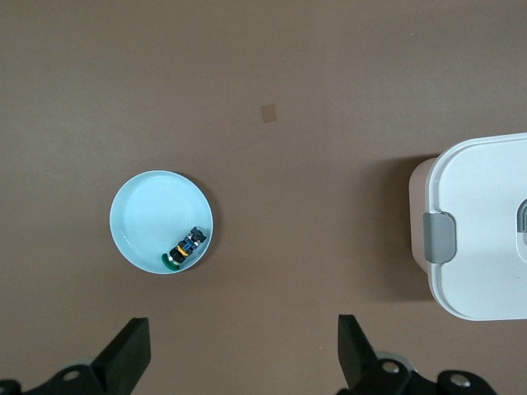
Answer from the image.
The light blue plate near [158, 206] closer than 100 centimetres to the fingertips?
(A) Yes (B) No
(A) Yes
